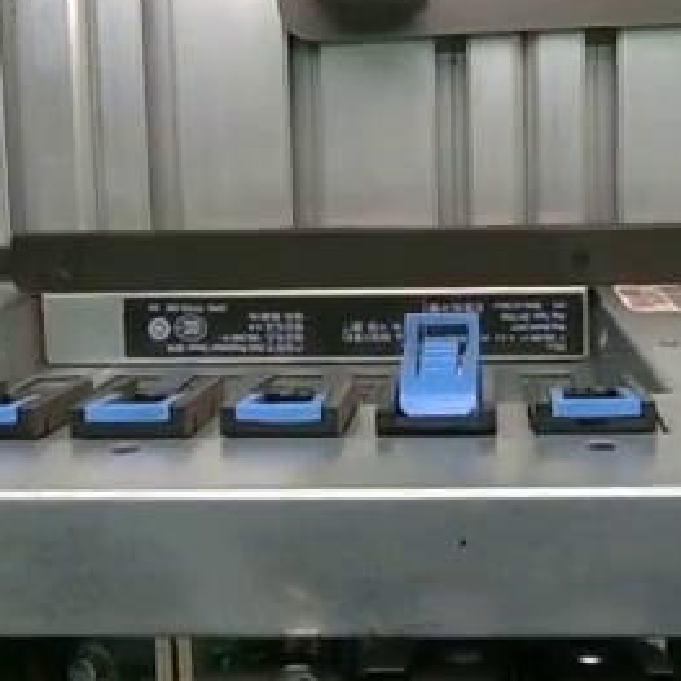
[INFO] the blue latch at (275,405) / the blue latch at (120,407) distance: 0.021 meters
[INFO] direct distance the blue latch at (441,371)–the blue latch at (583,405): 0.022 meters
